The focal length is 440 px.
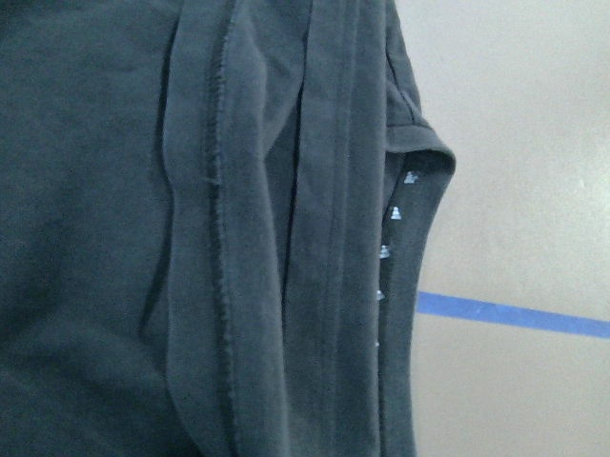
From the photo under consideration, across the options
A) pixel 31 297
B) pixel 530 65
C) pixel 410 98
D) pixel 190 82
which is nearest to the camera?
pixel 31 297

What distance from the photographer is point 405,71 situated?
0.224m

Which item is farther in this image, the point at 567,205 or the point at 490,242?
the point at 567,205

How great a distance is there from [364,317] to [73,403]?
0.100 metres

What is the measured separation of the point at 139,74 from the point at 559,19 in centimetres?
30.6

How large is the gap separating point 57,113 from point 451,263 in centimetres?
17.7

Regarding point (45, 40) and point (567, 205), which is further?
point (567, 205)

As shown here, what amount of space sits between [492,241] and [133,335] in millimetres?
182

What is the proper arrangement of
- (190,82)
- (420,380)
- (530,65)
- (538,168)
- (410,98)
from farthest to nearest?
(530,65) → (538,168) → (410,98) → (420,380) → (190,82)

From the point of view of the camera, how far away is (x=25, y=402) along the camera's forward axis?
11.9 cm

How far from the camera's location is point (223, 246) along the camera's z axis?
149 mm

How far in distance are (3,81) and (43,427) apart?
0.344 feet

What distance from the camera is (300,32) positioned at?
0.628 ft

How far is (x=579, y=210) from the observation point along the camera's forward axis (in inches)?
10.76

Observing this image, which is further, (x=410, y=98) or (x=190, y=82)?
(x=410, y=98)

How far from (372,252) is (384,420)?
2.61 inches

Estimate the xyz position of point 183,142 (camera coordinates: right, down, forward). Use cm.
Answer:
(-4.3, -3.0, 15.4)

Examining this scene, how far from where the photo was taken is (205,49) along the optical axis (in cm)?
16.5

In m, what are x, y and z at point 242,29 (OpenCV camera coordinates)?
(-0.025, -0.077, 0.171)

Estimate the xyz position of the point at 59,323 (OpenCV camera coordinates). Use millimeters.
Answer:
(-72, 28, 128)

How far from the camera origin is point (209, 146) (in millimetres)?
155

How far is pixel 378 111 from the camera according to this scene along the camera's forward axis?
191 millimetres

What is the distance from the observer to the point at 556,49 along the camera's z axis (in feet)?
1.001
